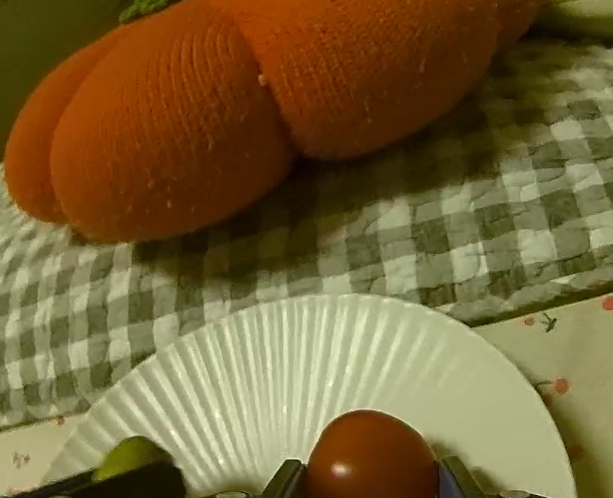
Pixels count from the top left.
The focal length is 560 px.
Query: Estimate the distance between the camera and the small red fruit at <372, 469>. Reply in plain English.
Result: 12.2 cm or so.
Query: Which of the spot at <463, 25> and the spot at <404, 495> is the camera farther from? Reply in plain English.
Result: The spot at <463, 25> is the farther one.
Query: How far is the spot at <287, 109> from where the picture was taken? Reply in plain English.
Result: Depth: 24.1 cm.
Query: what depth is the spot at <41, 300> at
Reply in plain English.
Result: I'd say 32.7 cm.
